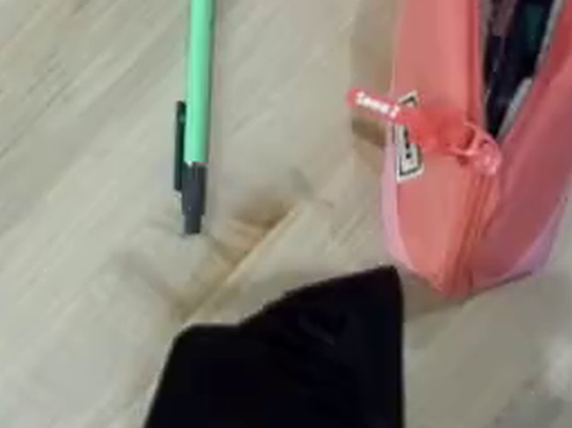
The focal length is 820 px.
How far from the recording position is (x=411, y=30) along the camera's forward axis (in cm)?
37.1

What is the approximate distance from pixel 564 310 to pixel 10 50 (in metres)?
0.295

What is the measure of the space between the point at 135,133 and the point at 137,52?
0.133 ft

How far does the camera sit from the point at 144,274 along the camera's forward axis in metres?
0.396

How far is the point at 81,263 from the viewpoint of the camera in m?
0.400

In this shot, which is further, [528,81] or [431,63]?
[431,63]

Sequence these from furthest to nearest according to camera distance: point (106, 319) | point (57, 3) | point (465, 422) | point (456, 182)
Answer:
point (57, 3), point (106, 319), point (465, 422), point (456, 182)

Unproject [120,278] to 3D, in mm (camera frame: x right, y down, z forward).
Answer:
(-76, 31, 397)

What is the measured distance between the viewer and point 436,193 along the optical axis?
1.075ft

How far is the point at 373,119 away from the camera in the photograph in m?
0.397

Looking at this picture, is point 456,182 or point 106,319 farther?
point 106,319

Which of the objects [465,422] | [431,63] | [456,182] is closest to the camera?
[456,182]

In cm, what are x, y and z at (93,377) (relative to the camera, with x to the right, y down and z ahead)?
(-8.7, 7.6, 39.1)

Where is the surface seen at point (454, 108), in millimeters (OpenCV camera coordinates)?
(66, -41, 314)

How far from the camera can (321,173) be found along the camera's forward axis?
1.298 ft

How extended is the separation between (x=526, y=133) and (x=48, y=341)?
0.238m

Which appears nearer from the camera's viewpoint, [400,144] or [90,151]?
[400,144]

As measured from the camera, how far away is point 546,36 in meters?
0.318

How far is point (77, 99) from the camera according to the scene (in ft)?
1.355

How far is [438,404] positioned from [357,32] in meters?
0.185

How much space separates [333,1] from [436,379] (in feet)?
0.631

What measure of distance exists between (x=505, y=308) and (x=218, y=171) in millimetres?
152

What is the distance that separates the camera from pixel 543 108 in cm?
30.8
